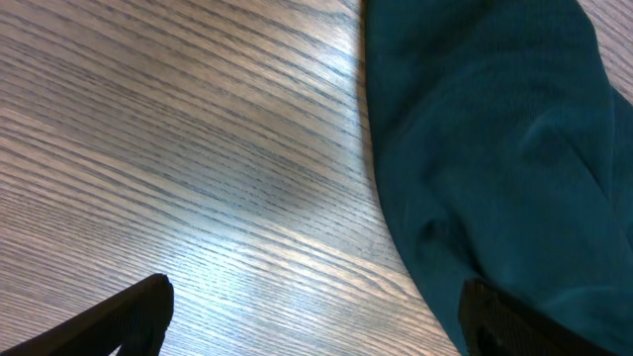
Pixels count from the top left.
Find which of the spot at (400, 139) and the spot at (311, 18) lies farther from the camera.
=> spot at (400, 139)
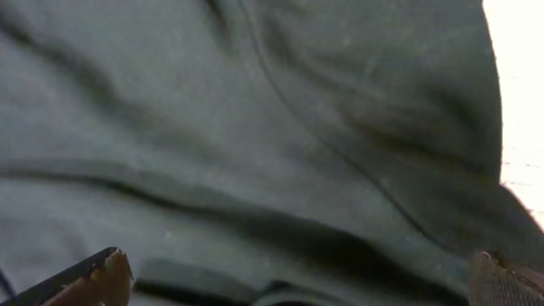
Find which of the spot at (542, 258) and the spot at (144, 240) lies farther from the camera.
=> spot at (144, 240)
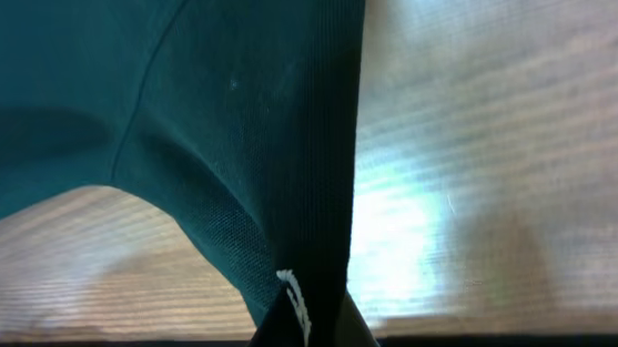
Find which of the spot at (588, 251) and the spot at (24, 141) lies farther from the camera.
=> spot at (24, 141)
